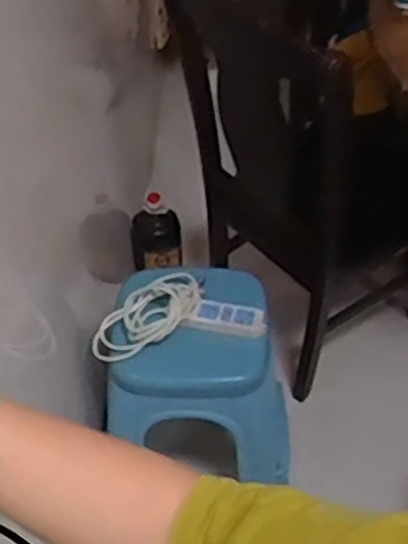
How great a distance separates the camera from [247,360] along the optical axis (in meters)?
1.306

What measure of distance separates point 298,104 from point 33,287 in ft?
1.936

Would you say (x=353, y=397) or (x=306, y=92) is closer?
(x=306, y=92)

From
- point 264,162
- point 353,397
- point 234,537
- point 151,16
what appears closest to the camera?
point 234,537

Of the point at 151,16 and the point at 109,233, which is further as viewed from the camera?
the point at 151,16

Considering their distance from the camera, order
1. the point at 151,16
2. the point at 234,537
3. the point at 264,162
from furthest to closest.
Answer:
1. the point at 151,16
2. the point at 264,162
3. the point at 234,537

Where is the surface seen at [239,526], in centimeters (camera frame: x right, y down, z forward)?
(1.8, 12.8, 37.9)

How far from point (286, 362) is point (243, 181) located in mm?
635

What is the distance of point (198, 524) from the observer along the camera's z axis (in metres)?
0.396

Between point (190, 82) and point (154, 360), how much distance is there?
1.743ft

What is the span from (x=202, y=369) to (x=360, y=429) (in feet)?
2.083

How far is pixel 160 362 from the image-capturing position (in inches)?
50.81

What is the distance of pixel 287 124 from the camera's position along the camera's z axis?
1.312 meters

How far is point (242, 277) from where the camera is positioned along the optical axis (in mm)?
1398

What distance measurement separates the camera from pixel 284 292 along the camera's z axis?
1.801 metres

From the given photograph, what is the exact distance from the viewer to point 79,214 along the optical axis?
1.819 metres

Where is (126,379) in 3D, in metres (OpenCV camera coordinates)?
(-0.134, 0.187, 1.309)

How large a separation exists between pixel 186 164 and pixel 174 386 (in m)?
0.860

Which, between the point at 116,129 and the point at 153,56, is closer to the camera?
the point at 116,129

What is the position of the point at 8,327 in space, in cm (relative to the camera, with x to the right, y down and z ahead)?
(-33.6, 9.6, 129.9)

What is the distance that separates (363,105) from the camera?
1737mm

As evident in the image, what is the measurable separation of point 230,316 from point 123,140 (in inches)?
29.98

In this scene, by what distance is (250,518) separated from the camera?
14.95 inches
